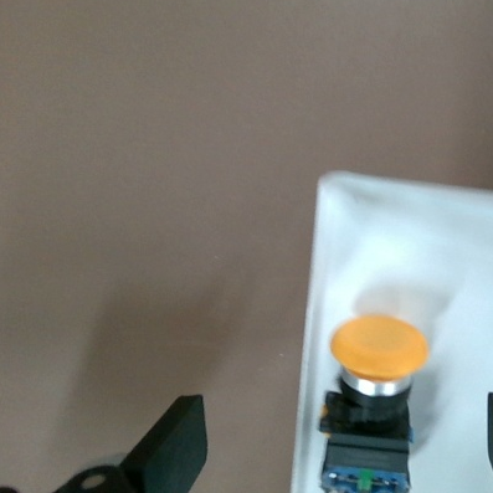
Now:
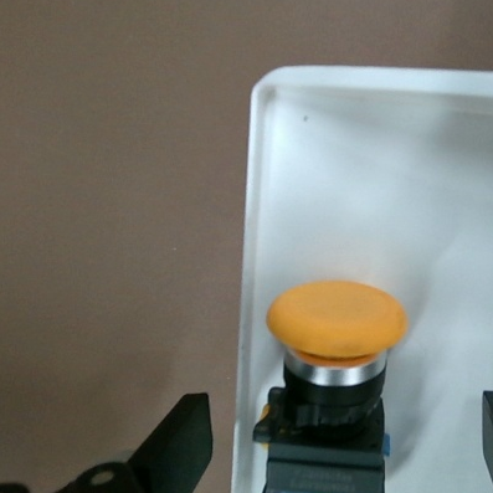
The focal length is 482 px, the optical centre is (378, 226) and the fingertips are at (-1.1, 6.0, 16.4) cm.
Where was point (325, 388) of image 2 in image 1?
[370, 397]
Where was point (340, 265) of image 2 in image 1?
[378, 303]
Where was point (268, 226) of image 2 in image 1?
[329, 275]
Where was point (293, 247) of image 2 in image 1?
[347, 289]
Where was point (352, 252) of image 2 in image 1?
[387, 294]
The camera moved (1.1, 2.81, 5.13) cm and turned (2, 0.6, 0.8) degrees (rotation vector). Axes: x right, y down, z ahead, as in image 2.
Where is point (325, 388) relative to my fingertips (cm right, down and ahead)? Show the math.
Same point in image 1: (370, 397)
Lens distortion: small
Without the rotation = (370, 397) rotated by (-2, -0.6, -0.8) degrees = (367, 416)
Disparity in x = 367 - 325 = 42 px
Pixels from centre = 367 - 378 = -11 px
Depth = (focal length × move right - pixels from centre × move ahead) / disparity = (482 × 1.1 - (-11) × 5.13) / 42 = (530.2 - (-56.43)) / 42 = 586.63 / 42 = 14.0 cm
Right of the camera = (x - centre x) × depth / focal length = (325 - 378) × 14.0 / 482 = -1.5 cm
Down from the camera = (y - centre y) × depth / focal length = (388 - 226) × 14.0 / 482 = 4.7 cm
From the fingertips = (right, down, depth) - fingertips = (-1.5, 4.7, 14.0) - (-1.1, 6.0, 16.4) = (-0.4, -1.3, -2.4) cm
Between the fingers? maybe
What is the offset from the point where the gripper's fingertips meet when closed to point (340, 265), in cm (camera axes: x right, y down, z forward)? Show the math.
Same point in image 1: (378, 303)
Lens distortion: small
Without the rotation = (378, 303) rotated by (-2, -0.6, -0.8) degrees = (374, 320)
Disparity in y = 320 - 265 = 55 px
Pixels from centre = 320 - 226 = 94 px
Depth = (focal length × move down - pixels from centre × move ahead) / disparity = (482 × 2.81 - 94 × 5.13) / 55 = (1354.42 - 482.22) / 55 = 872.2 / 55 = 15.9 cm
Right of the camera = (x - centre x) × depth / focal length = (340 - 378) × 15.9 / 482 = -1.3 cm
Down from the camera = (y - centre y) × depth / focal length = (265 - 226) × 15.9 / 482 = 1.3 cm
From the fingertips = (right, down, depth) - fingertips = (-1.3, 1.3, 15.9) - (-1.1, 6.0, 16.4) = (-0.2, -4.7, -0.5) cm
Between the fingers? no
